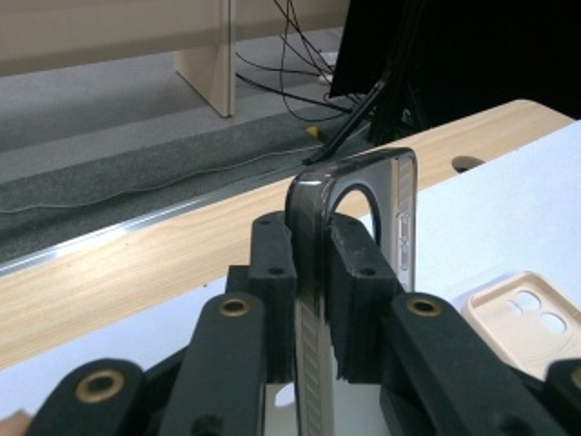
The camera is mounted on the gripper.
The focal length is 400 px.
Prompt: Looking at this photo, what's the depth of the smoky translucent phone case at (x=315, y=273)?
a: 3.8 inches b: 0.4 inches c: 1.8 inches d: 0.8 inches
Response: a

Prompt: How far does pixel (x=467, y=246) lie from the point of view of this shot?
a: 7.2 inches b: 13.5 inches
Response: b

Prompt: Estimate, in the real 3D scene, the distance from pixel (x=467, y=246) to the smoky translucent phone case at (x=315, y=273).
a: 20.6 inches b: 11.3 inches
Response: b

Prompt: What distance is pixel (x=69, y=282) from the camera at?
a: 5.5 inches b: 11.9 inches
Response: b

